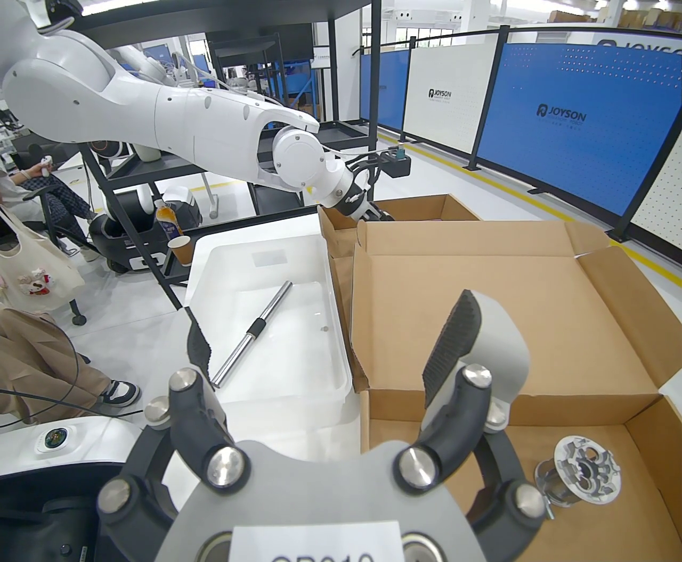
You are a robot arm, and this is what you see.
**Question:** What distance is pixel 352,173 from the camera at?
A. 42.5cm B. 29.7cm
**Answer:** A

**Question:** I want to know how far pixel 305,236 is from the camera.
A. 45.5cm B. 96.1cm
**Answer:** A

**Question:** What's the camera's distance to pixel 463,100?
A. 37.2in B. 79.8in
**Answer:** B

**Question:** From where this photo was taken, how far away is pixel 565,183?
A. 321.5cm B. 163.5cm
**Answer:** B

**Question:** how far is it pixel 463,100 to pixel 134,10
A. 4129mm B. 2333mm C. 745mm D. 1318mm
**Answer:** B

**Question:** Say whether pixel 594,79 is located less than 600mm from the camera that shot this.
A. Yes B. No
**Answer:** B

